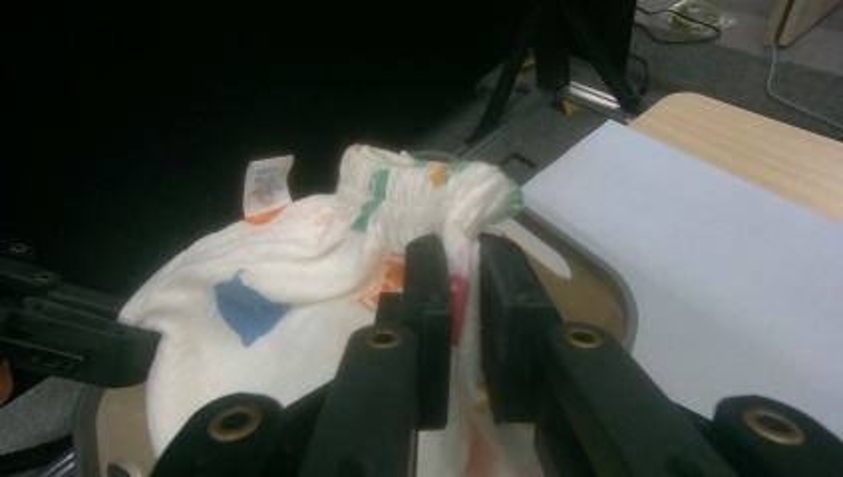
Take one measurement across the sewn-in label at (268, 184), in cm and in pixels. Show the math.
Physical size ≈ 2.3 cm
Edge pixels: (268, 159), (268, 211)
Size in the image = 211 - 159 = 52 px
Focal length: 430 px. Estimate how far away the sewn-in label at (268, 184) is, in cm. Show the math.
Distance = focal length × physical size / size in the image = 430 × 2.3 / 52 = 19.0 cm
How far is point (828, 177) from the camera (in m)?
0.33
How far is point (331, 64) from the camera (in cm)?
106.7
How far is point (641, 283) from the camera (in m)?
0.30
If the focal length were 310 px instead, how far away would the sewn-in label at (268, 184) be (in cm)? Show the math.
Distance = focal length × physical size / size in the image = 310 × 2.3 / 52 = 13.7 cm
